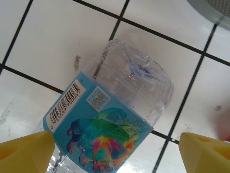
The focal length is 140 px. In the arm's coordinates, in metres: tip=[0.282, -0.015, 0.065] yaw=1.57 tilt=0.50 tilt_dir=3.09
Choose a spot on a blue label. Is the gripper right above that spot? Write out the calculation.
Blue label: pixel (104, 133)
Going straight down, the gripper lands at: (114, 121)
Offset right in the image ≈ -0.007 m
Offset up in the image ≈ 0.004 m
Image right, in the arm's axes = (cos(yaw), sin(yaw)) = (cos(1.57), sin(1.57)) = (0.001, 1.000)
Image up, in the arm's axes = (-sin(yaw), cos(yaw)) = (-1.000, 0.001)
Move = offset right · image right + offset up · image up = -0.007 · (0.001, 1.000) + 0.004 · (-1.000, 0.001) = (-0.004, -0.007) m
Target = tip + move = (0.282, -0.015) + (-0.004, -0.007) = (0.278, -0.022) m
Length of the move = √((-0.004)² + (-0.007)²) = 0.008 m
Lined up (within 0.02 m)? 0.008 < 0.02, so yes
